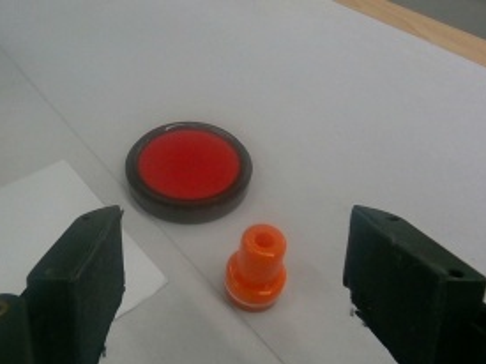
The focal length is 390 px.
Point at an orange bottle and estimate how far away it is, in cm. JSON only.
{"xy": [257, 274], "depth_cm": 15.4}
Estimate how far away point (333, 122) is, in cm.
25.7
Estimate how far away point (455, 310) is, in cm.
6.9
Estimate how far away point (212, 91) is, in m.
0.277
